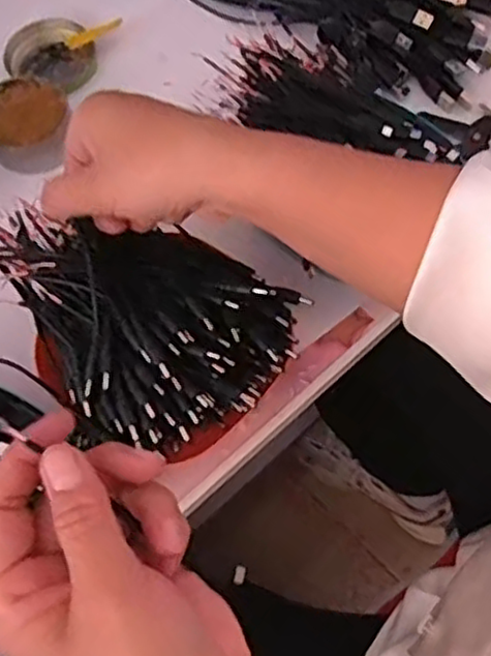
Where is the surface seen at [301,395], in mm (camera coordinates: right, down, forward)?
(37, 44, 464)

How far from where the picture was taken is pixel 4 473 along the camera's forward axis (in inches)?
11.21

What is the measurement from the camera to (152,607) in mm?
256

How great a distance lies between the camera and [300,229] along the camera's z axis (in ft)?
1.187

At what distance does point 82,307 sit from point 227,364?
3.42 inches

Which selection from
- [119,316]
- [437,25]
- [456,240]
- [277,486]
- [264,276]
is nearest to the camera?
[456,240]

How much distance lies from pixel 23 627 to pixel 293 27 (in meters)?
0.478

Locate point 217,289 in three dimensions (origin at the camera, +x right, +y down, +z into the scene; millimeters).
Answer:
(-14, -21, 418)

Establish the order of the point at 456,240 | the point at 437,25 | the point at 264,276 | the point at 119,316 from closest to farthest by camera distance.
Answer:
the point at 456,240 < the point at 119,316 < the point at 264,276 < the point at 437,25

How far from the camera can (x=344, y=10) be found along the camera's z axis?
1.818 feet

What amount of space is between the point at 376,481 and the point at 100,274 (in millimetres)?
531

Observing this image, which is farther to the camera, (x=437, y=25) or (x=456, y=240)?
(x=437, y=25)

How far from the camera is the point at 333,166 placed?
0.350 m

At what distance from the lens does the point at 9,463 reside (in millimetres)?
286

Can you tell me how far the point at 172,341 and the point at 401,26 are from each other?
315 millimetres

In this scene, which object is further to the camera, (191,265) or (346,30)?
(346,30)

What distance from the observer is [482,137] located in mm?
522

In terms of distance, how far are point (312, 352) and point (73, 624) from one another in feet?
0.839

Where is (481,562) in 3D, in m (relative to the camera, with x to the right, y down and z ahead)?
(0.125, 0.124, 0.361)

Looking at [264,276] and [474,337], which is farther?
[264,276]

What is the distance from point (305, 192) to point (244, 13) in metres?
0.298

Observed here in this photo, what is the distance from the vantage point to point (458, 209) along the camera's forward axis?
0.328 meters

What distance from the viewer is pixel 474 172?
1.087 feet
